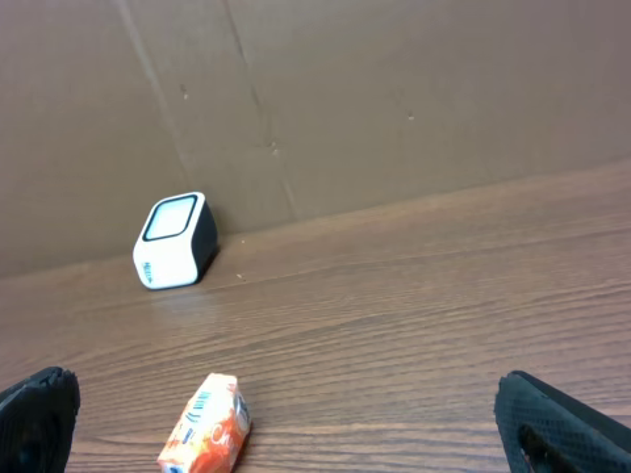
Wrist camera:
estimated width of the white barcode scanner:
0.119 m
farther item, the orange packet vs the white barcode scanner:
The white barcode scanner
